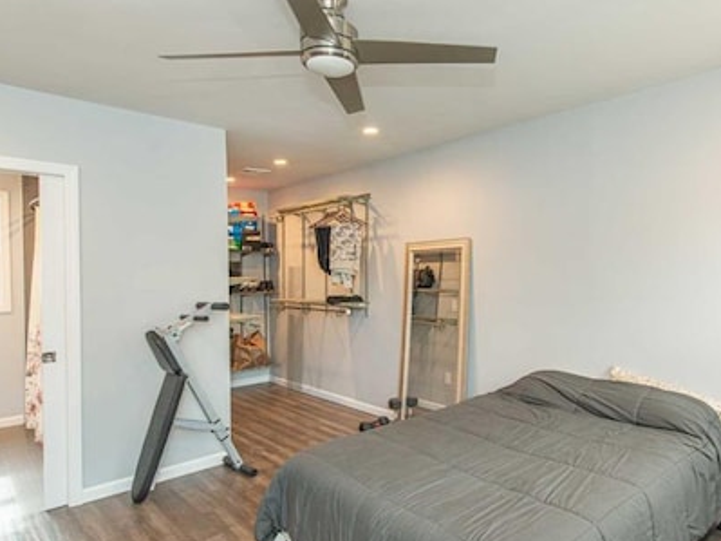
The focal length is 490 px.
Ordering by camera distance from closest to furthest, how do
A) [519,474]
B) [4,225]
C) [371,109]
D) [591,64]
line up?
[519,474]
[591,64]
[371,109]
[4,225]

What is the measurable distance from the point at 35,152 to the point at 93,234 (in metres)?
0.59

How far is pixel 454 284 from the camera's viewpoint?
4.42m

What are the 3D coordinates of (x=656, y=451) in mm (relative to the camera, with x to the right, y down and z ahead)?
(1499, 915, 2212)

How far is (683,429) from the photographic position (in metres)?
2.39

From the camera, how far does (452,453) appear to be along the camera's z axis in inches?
95.6

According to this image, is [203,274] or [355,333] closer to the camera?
[203,274]

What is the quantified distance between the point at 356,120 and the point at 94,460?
3.10 meters

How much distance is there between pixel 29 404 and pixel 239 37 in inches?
168

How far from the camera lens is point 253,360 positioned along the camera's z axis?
269 inches

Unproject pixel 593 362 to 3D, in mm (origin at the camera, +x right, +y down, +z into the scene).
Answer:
(1703, 671, 3283)

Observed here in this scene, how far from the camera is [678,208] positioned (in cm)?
284

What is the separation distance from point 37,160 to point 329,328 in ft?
10.7

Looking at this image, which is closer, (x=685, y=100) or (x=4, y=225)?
(x=685, y=100)

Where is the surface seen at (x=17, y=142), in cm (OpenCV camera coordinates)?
(-212, -81, 355)

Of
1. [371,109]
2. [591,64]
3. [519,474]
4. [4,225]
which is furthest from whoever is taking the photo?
[4,225]

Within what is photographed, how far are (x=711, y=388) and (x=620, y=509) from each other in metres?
1.44

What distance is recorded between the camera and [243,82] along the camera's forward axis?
326 centimetres

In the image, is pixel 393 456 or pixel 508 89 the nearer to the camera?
pixel 393 456

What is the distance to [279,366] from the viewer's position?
23.0 feet

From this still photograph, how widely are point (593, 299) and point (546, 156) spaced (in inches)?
46.4

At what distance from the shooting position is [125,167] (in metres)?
3.89

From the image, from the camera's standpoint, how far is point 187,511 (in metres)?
3.40
